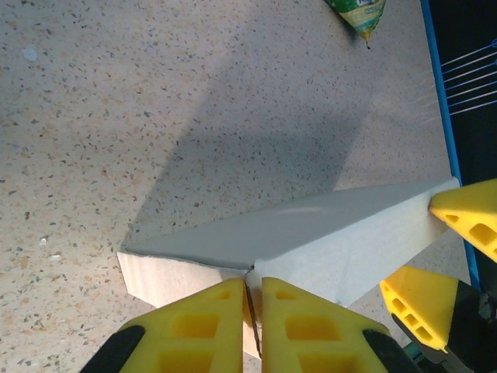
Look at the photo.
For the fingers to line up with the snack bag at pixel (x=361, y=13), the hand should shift 132 mm to the right.
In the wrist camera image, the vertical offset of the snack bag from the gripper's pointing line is 95 mm up.
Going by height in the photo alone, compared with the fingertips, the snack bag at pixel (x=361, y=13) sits higher.
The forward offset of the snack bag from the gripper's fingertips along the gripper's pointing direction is 362 mm.
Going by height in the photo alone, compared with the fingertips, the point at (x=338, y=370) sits lower.
